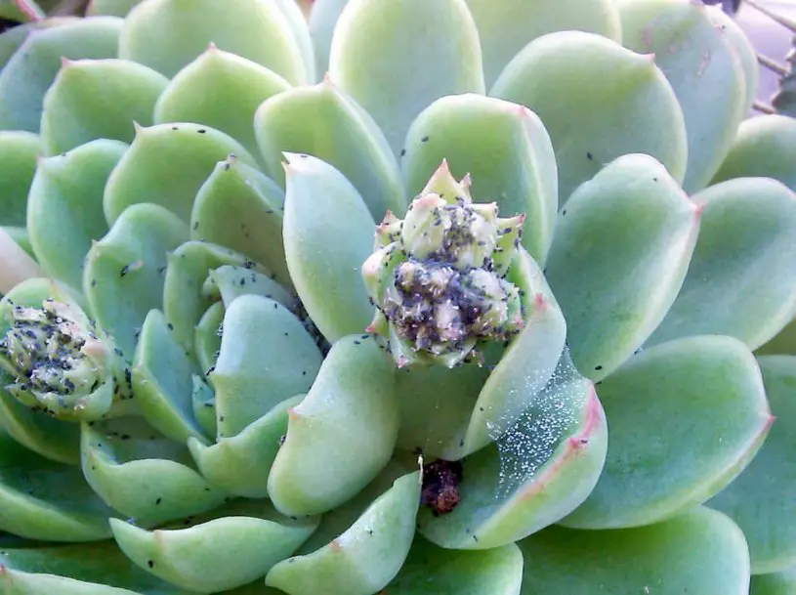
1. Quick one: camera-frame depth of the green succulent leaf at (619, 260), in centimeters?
I'd estimate 22.6 cm.
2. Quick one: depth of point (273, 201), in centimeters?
I'd estimate 23.9 cm.
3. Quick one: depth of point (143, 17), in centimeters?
I'd estimate 25.7 cm.
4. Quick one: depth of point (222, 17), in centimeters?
I'd estimate 25.7 cm.
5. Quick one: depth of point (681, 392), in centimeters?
I'd estimate 22.2 cm.
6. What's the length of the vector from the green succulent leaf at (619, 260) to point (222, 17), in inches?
Approximately 4.0 in.
